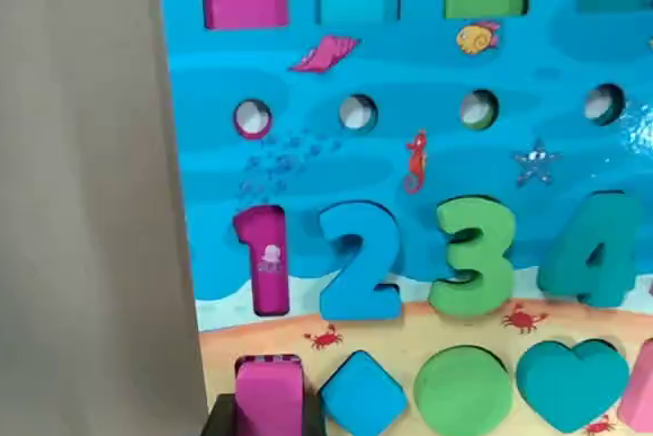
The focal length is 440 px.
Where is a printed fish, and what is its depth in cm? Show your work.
Pixel: (476, 38)
Edge pixels: (458, 44), (495, 31)
Apparent span = sqrt((495 - 458)^2 + (44 - 31)^2) = 39 px
Real span ≈ 1.2 cm
Depth = focal length * real span / apparent span = 440 * 1.2 / 39 = 13.5 cm
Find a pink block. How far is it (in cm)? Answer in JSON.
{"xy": [268, 388], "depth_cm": 14.1}
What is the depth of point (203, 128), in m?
0.14
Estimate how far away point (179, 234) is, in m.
0.16
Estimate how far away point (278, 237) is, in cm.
15.2
